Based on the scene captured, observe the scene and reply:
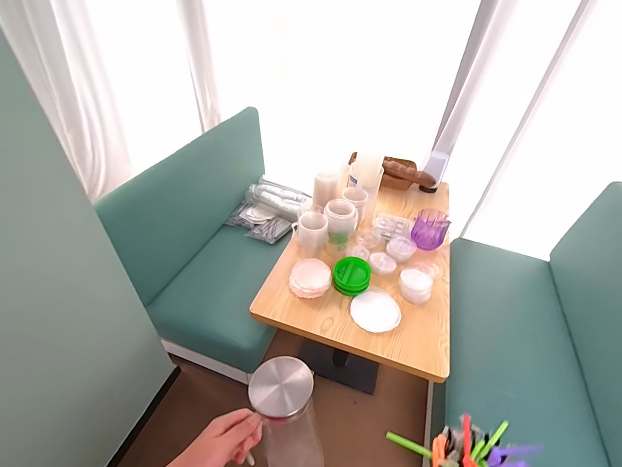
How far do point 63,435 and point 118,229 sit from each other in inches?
26.26

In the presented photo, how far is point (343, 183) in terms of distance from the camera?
1300 mm

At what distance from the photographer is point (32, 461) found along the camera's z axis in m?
0.841

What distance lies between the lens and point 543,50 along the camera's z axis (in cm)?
116.2

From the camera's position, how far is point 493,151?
1454mm

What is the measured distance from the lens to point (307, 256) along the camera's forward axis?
3.653 ft

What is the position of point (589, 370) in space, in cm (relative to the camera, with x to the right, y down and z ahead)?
(93.7, 46.2, 103.8)

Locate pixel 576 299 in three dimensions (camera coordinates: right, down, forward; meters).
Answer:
(1.148, 0.285, 1.334)

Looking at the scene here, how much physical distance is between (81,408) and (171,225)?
74.1 centimetres

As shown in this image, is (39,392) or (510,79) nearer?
(39,392)

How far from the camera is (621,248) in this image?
1.201 m

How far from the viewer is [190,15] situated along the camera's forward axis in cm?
156.1

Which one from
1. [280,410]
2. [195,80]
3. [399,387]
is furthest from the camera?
[195,80]

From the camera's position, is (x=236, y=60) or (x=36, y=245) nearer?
(x=36, y=245)

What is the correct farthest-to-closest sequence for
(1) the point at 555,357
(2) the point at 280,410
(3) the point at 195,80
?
(3) the point at 195,80 > (1) the point at 555,357 > (2) the point at 280,410

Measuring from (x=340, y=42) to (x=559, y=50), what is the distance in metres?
1.020

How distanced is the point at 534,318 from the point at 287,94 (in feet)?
5.986

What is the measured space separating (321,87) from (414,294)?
1473mm

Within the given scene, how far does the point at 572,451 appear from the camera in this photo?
0.939 m

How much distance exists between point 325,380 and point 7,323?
1295mm

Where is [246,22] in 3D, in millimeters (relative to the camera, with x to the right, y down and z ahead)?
(-366, -1206, 1763)

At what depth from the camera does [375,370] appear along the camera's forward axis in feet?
4.994

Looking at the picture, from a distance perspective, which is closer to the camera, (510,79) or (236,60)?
(510,79)
